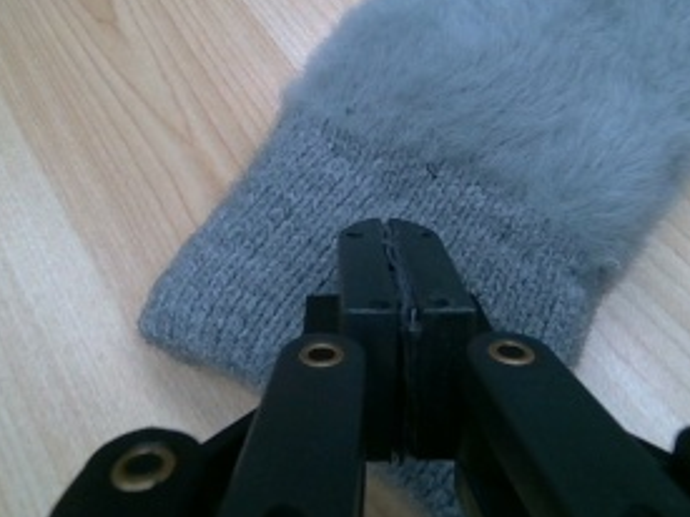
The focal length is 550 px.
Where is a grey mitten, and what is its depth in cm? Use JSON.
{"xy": [505, 104], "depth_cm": 14.8}
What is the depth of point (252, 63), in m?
0.165
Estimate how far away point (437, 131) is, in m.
0.137
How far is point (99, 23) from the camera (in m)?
0.172
